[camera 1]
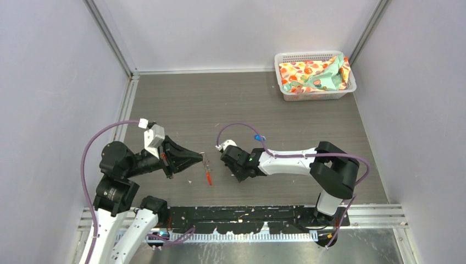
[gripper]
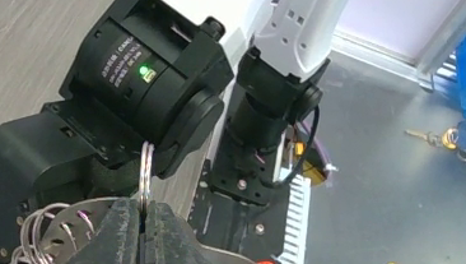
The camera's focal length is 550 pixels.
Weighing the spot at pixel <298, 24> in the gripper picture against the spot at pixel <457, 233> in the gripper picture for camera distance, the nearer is the spot at pixel <298, 24> in the gripper picture.
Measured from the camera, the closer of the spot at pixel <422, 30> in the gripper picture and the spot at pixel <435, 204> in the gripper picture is the spot at pixel <435, 204> in the gripper picture.
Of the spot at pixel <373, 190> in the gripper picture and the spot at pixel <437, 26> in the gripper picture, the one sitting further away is the spot at pixel <437, 26> in the gripper picture.
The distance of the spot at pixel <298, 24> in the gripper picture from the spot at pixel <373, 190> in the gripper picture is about 10.7 inches.
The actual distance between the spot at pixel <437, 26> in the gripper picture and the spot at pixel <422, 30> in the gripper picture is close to 0.8 inches.
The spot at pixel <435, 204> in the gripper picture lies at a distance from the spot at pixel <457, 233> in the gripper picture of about 1.7 inches.
